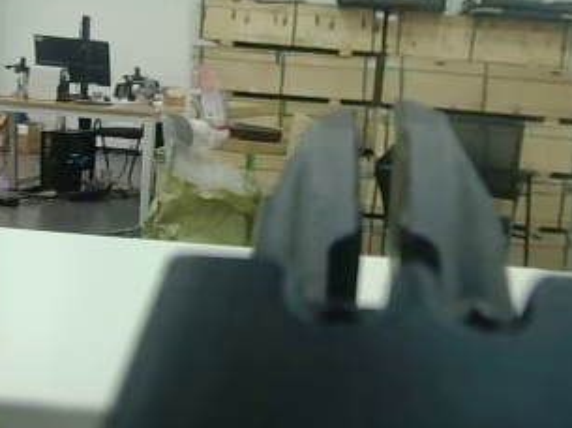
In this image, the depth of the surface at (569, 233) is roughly 2.39 m.
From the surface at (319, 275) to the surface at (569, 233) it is 2.65 m.
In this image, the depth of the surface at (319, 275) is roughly 0.07 m.
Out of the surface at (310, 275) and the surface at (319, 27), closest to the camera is the surface at (310, 275).
